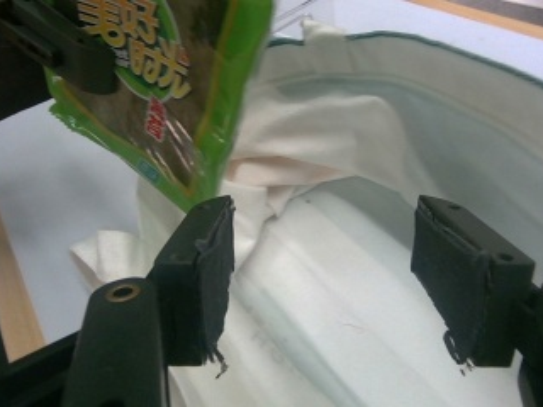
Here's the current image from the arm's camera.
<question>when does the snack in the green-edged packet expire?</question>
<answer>Can't tell, no expiry date is readable in this photo.</answer>
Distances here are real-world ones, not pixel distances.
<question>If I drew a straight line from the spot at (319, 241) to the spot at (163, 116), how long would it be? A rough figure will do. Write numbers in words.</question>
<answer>fifteen centimetres</answer>
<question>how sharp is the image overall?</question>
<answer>It's a bit soft and grainy, but the main shapes are still clear.</answer>
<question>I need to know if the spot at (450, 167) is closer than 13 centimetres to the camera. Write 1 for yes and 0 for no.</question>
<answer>0</answer>
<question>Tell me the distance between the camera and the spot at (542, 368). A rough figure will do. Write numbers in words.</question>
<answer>six centimetres</answer>
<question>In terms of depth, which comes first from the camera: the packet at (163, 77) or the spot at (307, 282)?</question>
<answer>the packet at (163, 77)</answer>
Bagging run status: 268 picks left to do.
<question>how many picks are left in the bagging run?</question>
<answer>There are 268 picks left.</answer>
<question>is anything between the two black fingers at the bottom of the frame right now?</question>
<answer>No, nothing gripped between them</answer>
